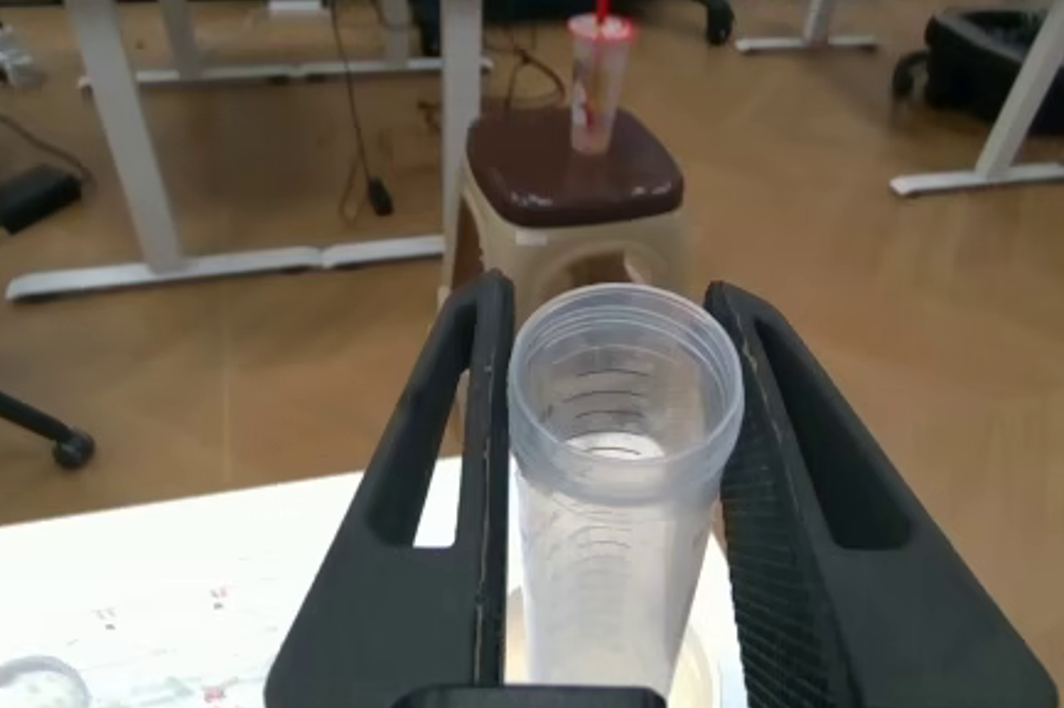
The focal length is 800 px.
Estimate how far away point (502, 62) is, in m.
2.53
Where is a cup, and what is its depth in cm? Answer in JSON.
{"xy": [598, 35], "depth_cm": 104.5}
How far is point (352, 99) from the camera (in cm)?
212.5
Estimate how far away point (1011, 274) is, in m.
1.85
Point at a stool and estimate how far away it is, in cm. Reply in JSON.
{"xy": [571, 222], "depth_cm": 108.3}
